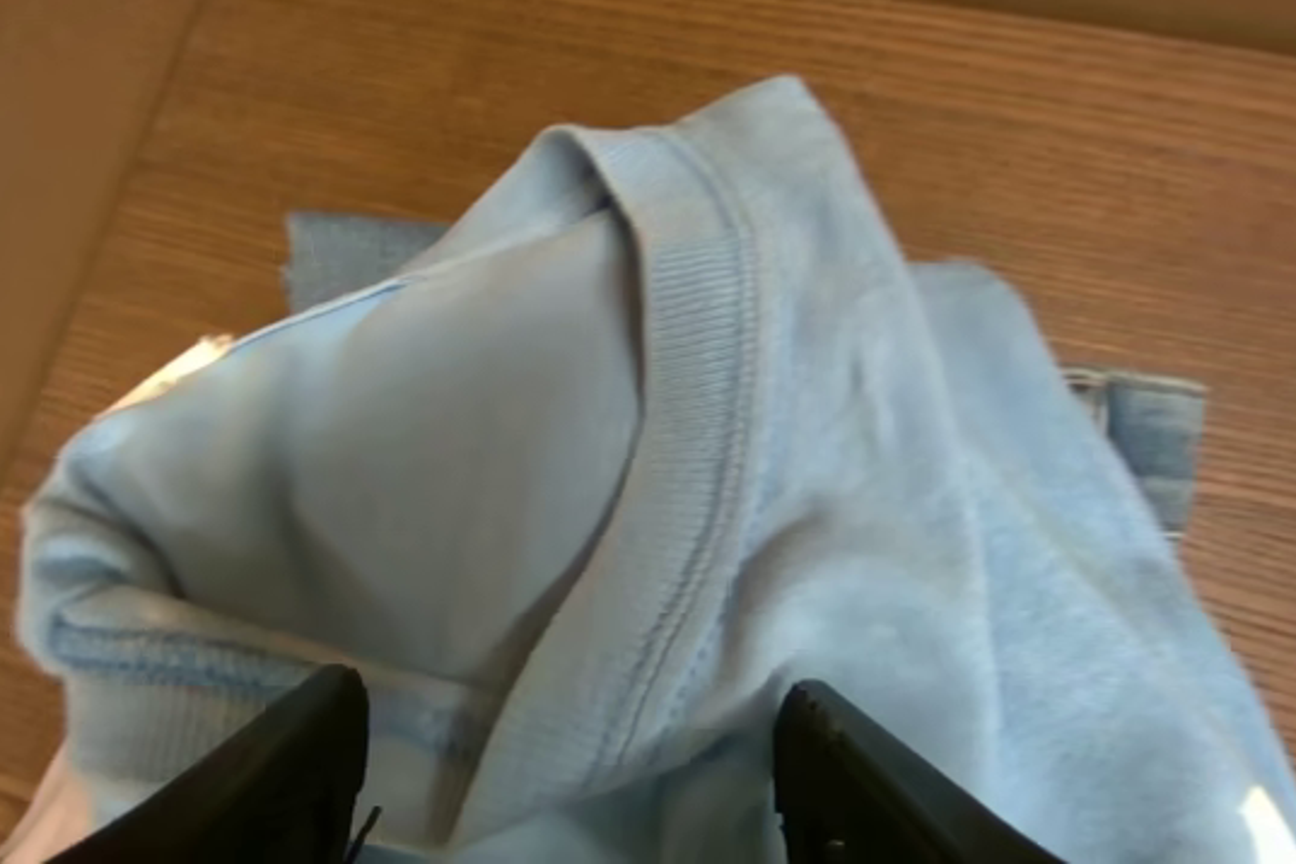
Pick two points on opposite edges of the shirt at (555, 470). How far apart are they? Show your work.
True span ≈ 18.5 cm
Endpoints: (51, 470), (1125, 470)
Span in pixels = 1125 − 51 = 1074 px
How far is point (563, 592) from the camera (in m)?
0.112
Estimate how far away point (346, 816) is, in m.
0.089
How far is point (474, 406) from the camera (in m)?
0.131
